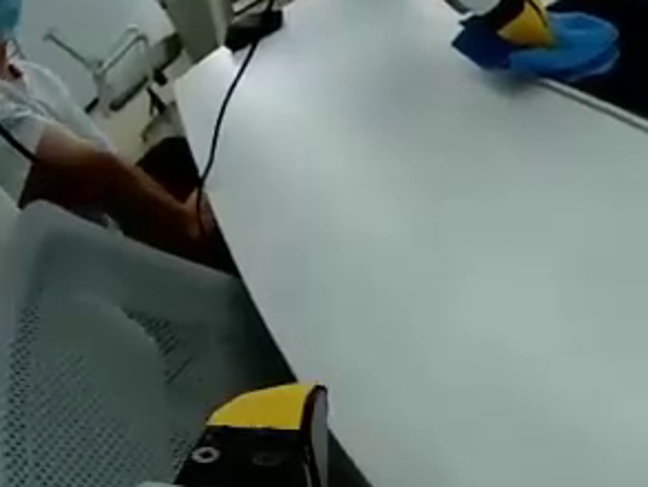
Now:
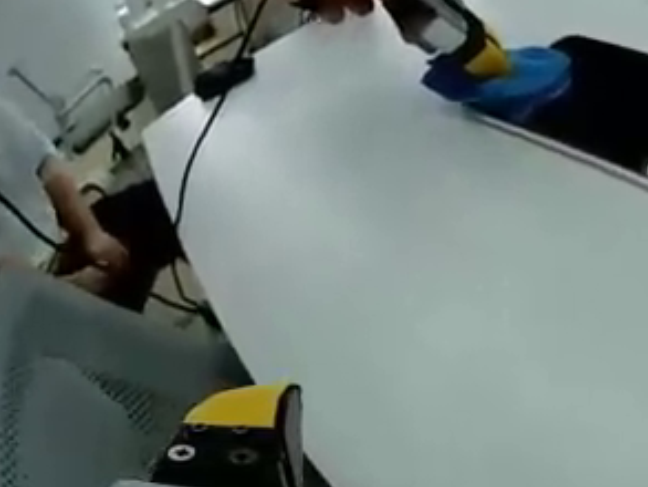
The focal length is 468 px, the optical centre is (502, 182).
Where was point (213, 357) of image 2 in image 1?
[231, 291]
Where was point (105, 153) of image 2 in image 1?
[142, 109]
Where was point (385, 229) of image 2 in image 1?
[401, 170]
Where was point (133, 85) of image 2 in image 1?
[171, 42]
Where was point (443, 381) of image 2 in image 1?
[443, 317]
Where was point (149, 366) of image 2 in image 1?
[168, 301]
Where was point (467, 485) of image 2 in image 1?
[457, 421]
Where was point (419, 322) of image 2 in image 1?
[425, 259]
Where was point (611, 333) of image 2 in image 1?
[611, 277]
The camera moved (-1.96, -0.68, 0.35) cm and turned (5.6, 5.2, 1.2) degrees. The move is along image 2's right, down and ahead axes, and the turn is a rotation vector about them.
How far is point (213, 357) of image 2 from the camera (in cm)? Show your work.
Same point in image 1: (231, 291)
Lens distortion: too large to triangulate
Depth ≈ 23.9 cm
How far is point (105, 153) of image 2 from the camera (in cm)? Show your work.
Same point in image 1: (142, 109)
Lens distortion: too large to triangulate
Depth ≈ 194.8 cm
